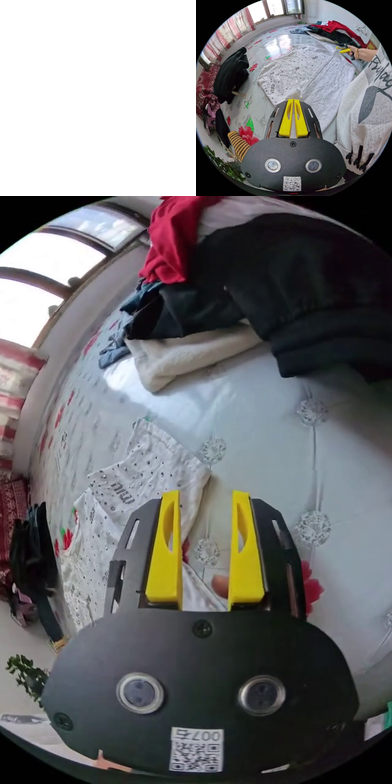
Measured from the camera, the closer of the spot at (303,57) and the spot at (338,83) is the spot at (338,83).
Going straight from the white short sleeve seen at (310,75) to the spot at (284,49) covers 450mm.
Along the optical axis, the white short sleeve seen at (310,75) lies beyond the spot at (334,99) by 49mm.
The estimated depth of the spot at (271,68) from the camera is 409mm.
